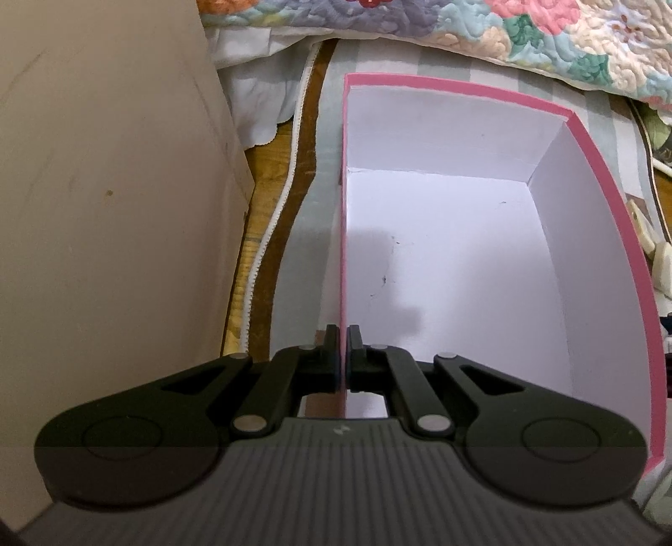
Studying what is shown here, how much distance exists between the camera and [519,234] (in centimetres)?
26.4

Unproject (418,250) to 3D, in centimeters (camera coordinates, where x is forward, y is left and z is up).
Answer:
(25.8, -6.5, 0.7)

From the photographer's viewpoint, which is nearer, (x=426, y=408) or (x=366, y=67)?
(x=426, y=408)

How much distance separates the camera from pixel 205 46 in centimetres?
15.4

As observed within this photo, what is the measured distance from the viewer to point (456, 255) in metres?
0.26

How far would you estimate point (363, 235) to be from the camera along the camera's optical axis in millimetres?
264

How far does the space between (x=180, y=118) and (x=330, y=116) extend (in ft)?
0.62

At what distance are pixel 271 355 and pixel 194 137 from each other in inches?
6.40

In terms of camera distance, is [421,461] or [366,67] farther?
[366,67]

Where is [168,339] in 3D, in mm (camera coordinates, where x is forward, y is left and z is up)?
(155, 98, -46)

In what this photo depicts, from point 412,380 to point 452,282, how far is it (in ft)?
0.60

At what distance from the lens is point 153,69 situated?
0.367 feet

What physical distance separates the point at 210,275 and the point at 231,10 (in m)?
0.21

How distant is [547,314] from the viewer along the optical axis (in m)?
0.23

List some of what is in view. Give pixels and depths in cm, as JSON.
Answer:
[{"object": "flowered quilt", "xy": [504, 33], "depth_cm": 22.9}, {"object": "wooden strip", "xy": [261, 209], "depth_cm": 28.6}, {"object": "pink box", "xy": [462, 125], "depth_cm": 23.1}, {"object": "beige panel", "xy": [105, 209], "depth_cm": 10.1}]

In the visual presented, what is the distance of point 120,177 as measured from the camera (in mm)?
108

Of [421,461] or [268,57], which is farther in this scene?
[268,57]

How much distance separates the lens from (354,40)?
0.879ft
